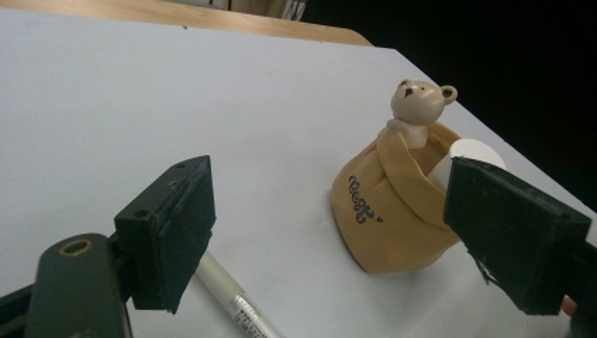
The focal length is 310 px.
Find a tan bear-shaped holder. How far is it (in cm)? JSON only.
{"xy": [394, 211], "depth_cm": 16.3}
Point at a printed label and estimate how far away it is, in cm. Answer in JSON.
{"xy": [233, 304], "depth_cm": 14.1}
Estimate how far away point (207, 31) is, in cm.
32.8
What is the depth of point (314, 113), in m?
0.302
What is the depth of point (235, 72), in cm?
29.5
